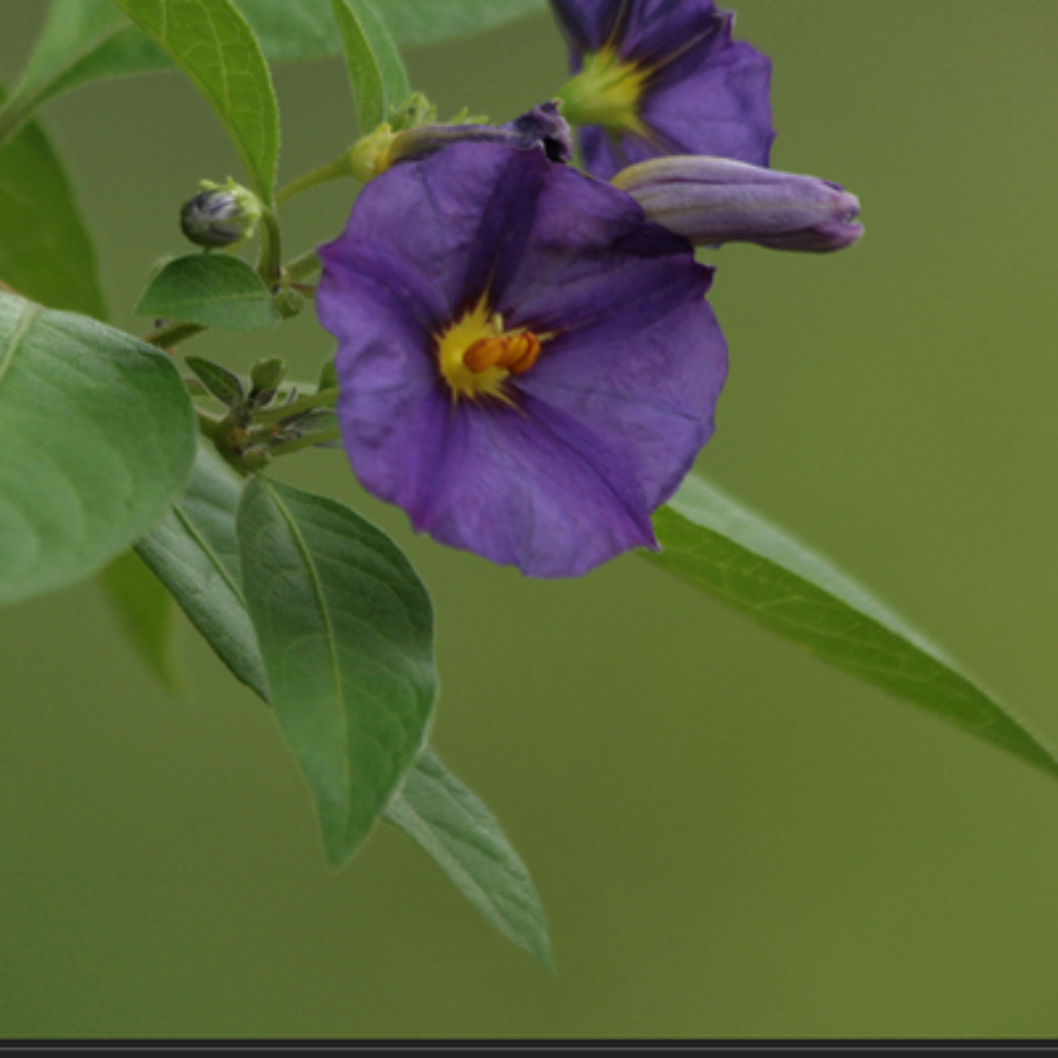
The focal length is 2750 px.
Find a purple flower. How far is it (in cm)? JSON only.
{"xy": [521, 354], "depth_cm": 16.6}
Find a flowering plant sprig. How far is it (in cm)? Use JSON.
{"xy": [3, 302], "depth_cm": 15.6}
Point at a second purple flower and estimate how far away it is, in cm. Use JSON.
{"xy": [655, 54], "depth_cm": 18.2}
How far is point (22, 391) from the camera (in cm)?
14.9
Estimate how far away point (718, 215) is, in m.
0.160
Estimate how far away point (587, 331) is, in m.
0.165
